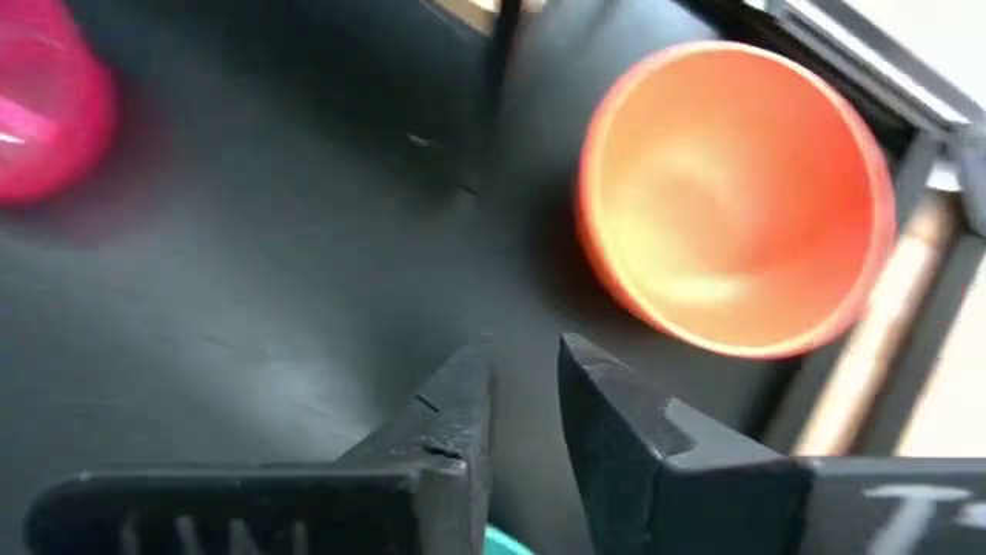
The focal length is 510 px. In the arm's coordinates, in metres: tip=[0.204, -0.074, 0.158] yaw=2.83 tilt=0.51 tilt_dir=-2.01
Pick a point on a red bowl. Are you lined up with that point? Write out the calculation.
Red bowl: pixel (735, 208)
Where the gripper would land: (488, 356)
Error right in the image ≈ 0.144 m
Error up in the image ≈ 0.084 m
Image right, in the arm's axes = (cos(yaw), sin(yaw)) = (cos(2.83), sin(2.83)) = (-0.952, 0.307)
Image up, in the arm's axes = (-sin(yaw), cos(yaw)) = (-0.307, -0.952)
Move = error right * image right + error up * image up = 0.144 * (-0.952, 0.307) + 0.084 * (-0.307, -0.952) = (-0.163, -0.036) m
New position = tip + move = (0.204, -0.074) + (-0.163, -0.036) = (0.041, -0.110) m
Length of the move = sqrt((-0.163)^2 + (-0.036)^2) = 0.167 m
Lined up (within 0.02 m)? 0.167 >= 0.02, so no
